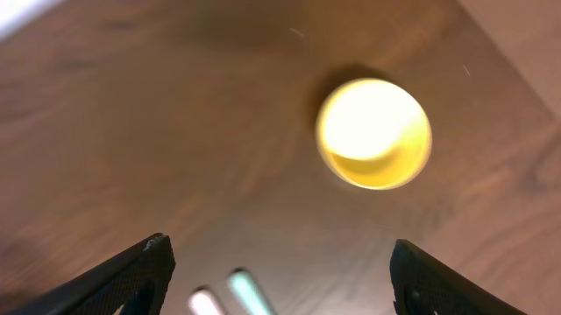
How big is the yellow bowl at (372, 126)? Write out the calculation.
True size ≈ 13.5 cm
Opposite edges: (321, 108), (426, 160)
Size in the image = √((426 − 321)² + (160 − 108)²) = 117 px
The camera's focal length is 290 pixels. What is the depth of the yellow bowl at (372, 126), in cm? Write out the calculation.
Distance from the camera = focal length × true size ÷ size in the image = 290 × 13.5 ÷ 117 = 33.5 cm
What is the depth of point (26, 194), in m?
0.345
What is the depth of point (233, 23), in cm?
36.5
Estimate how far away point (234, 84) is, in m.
0.359
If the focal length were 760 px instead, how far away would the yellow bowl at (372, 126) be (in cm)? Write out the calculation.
Distance from the camera = focal length × true size ÷ size in the image = 760 × 13.5 ÷ 117 = 87.7 cm
